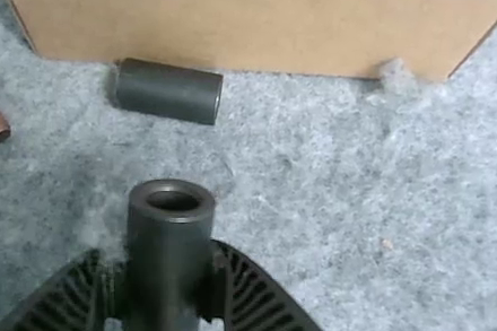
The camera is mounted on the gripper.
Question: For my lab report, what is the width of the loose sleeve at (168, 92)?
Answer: 1.7 centimetres, roughly.

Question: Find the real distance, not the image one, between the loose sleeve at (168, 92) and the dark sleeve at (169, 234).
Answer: Close to 7.3 centimetres.

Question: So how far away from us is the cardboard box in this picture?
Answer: Estimated at 15.8 centimetres.

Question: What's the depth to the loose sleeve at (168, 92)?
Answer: Depth: 16.6 centimetres.

